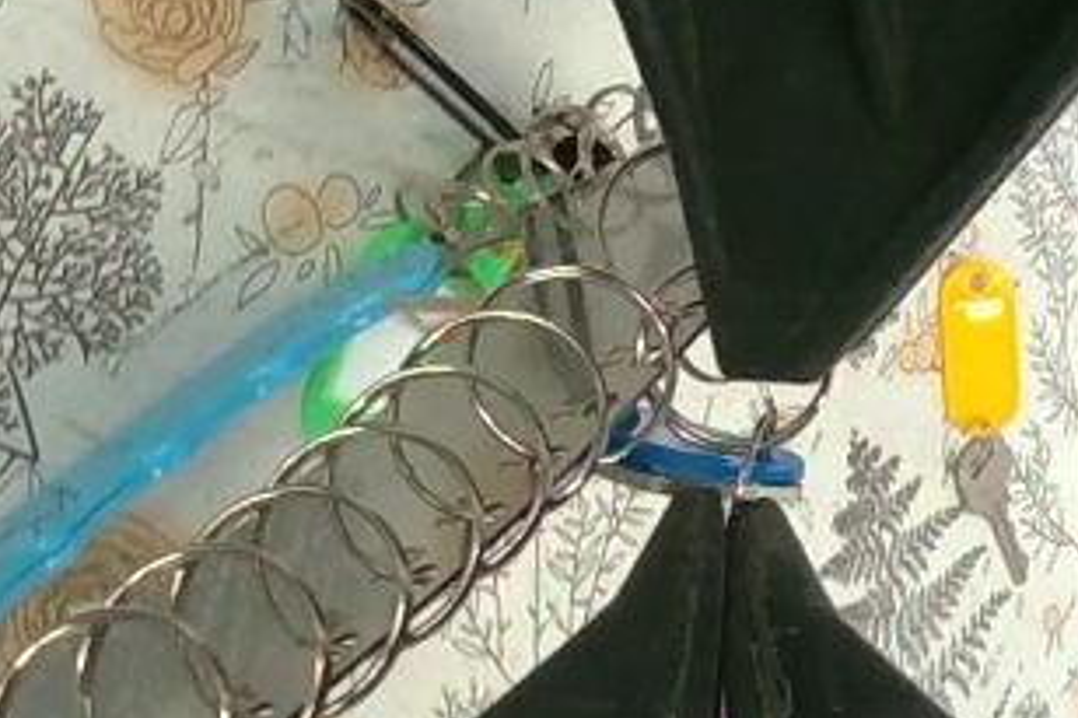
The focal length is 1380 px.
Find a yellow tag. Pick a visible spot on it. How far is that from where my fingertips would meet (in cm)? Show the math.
Where the fingertips would meet: at (727, 530), depth ≈ 14.9 cm
Yellow tag: at (981, 359), depth ≈ 37.5 cm
Ahead = object depth - fingertip depth = 37.5 - 14.9 = 22.6 cm
Right of the fingertips ≈ 6.9 cm
Down from the fingertips ≈ -1.9 cm
Straight-line distance = sqrt(ahead^2 + right^2 + down^2) = sqrt(22.6^2 + 6.9^2 + (-1.9)^2) = 23.7 cm
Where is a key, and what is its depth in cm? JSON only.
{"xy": [981, 467], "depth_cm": 39.1}
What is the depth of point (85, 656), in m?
0.219
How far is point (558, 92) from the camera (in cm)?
28.4
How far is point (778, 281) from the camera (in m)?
0.141
